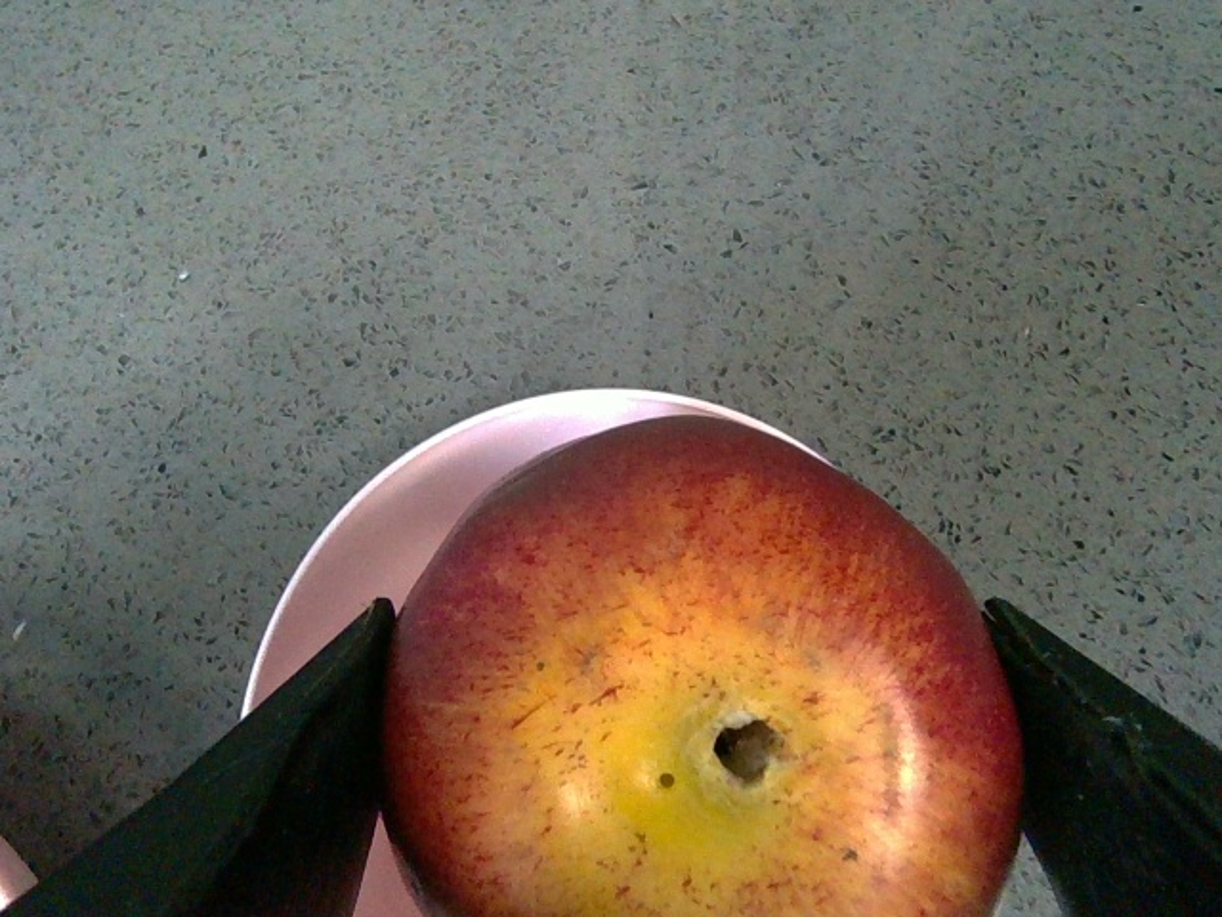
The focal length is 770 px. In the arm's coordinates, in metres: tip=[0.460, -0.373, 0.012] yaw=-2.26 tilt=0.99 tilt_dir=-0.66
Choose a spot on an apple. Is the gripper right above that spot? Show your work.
Apple: at (694, 682)
Going straight down, the gripper lands at: (676, 630)
Gap right in the picture ≈ 0.000 m
Gap up in the picture ≈ -0.013 m
Picture right, in the arm's axes = (cos(yaw), sin(yaw)) = (cos(-2.26), sin(-2.26)) = (-0.636, -0.772)
Picture up, in the arm's axes = (-sin(yaw), cos(yaw)) = (0.772, -0.636)
Move = gap right * picture right + gap up * picture up = 0.000 * (-0.636, -0.772) + (-0.013) * (0.772, -0.636) = (-0.010, 0.008) m
Goal = tip + move = (0.460, -0.373) + (-0.010, 0.008) = (0.450, -0.365) m
Length of the move = sqrt((-0.010)^2 + 0.008^2) = 0.013 m
Lined up (within 0.02 m)? 0.013 < 0.02, so yes
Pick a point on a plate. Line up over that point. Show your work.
Plate: at (384, 535)
Going straight down, the gripper lands at: (676, 630)
Gap right in the picture ≈ -0.050 m
Gap up in the picture ≈ 0.025 m
Picture right, in the arm's axes = (cos(yaw), sin(yaw)) = (cos(-2.26), sin(-2.26)) = (-0.636, -0.772)
Picture up, in the arm's axes = (-sin(yaw), cos(yaw)) = (0.772, -0.636)
Move = gap right * picture right + gap up * picture up = -0.050 * (-0.636, -0.772) + 0.025 * (0.772, -0.636) = (0.051, 0.023) m
Goal = tip + move = (0.460, -0.373) + (0.051, 0.023) = (0.511, -0.350) m
Length of the move = sqrt(0.051^2 + 0.023^2) = 0.056 m
Already lined up (within 0.02 m)? 0.056 >= 0.02, so no
